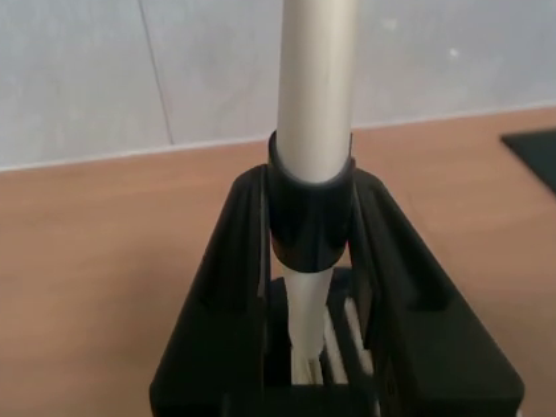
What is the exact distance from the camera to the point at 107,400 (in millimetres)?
370

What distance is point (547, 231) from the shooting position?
53.6cm

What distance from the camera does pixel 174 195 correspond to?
57.3cm

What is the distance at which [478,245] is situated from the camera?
51.7 cm

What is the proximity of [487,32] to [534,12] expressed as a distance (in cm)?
7.4

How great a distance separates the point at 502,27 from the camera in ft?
2.135

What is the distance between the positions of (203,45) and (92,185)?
247mm

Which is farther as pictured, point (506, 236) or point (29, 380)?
point (506, 236)

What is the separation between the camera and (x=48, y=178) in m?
0.598

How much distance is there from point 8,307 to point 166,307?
0.534 ft

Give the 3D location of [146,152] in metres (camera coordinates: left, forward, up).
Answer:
(0.202, 0.650, 0.085)

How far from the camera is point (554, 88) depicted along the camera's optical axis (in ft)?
2.481

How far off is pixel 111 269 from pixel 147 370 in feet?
0.442

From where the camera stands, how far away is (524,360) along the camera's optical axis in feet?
1.331

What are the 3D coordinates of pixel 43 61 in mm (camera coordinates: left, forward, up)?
(316, 564, 197)

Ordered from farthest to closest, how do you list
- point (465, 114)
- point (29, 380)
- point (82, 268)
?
point (465, 114), point (82, 268), point (29, 380)

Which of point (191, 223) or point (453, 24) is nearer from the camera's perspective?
point (191, 223)

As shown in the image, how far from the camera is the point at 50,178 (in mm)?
598

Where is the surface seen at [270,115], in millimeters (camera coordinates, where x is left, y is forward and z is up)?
(13, 675, 146)

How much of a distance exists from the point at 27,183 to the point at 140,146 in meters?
0.170

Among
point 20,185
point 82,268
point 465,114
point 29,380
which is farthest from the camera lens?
point 465,114

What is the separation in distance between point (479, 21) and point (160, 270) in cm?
58.0

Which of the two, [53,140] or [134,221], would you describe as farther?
[53,140]
